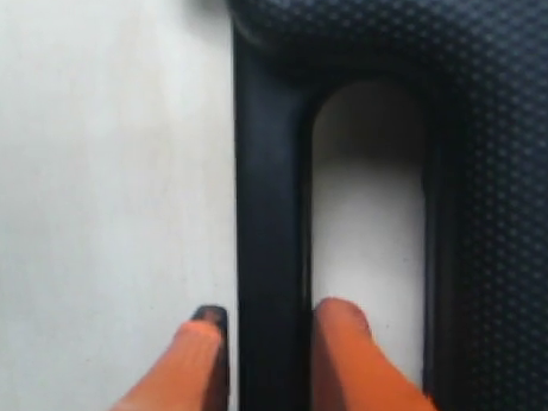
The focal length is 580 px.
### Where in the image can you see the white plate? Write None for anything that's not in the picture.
None

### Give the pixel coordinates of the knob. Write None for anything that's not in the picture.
None

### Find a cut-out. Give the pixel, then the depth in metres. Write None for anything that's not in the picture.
(365, 191), 0.14 m

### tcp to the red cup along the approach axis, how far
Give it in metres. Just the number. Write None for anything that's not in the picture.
None

